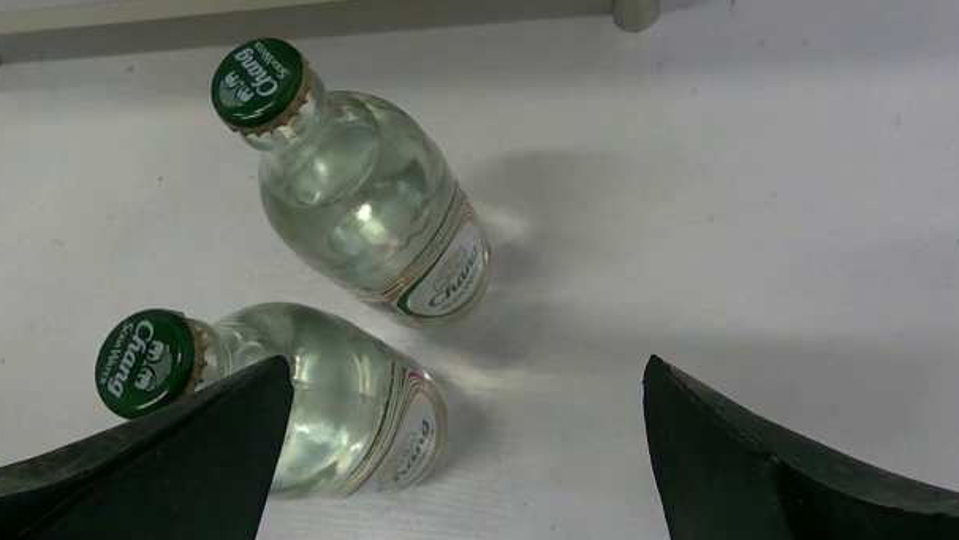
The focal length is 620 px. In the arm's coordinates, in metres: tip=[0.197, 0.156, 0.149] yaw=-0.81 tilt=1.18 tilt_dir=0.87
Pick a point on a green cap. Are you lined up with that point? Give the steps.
Green cap: pixel (147, 358)
Spot straight below the gripper: (557, 428)
Gap right in the image ≈ -0.069 m
Gap up in the image ≈ 0.003 m
Image right, in the arm's axes = (cos(yaw), sin(yaw)) = (cos(-0.81), sin(-0.81)) = (0.689, -0.724)
Image up, in the arm's axes = (-sin(yaw), cos(yaw)) = (0.724, 0.689)
Move = gap right × image right + gap up × image up = -0.069 × (0.689, -0.724) + 0.003 × (0.724, 0.689) = (-0.045, 0.052) m
Target = tip + move = (0.197, 0.156) + (-0.045, 0.052) = (0.152, 0.208) m
Length of the move = √((-0.045)² + 0.052²) = 0.069 m
Lined up (within 0.02 m)? 0.069 ≥ 0.02, so no
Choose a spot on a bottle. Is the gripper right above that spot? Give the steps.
Bottle: pixel (363, 195)
Spot straight below the gripper: (557, 428)
Gap right in the image ≈ -0.039 m
Gap up in the image ≈ 0.061 m
Image right, in the arm's axes = (cos(yaw), sin(yaw)) = (cos(-0.81), sin(-0.81)) = (0.689, -0.724)
Image up, in the arm's axes = (-sin(yaw), cos(yaw)) = (0.724, 0.689)
Move = gap right × image right + gap up × image up = -0.039 × (0.689, -0.724) + 0.061 × (0.724, 0.689) = (0.017, 0.070) m
Target = tip + move = (0.197, 0.156) + (0.017, 0.070) = (0.214, 0.226) m
Length of the move = √(0.017² + 0.070²) = 0.072 m
Lined up (within 0.02 m)? 0.072 ≥ 0.02, so no
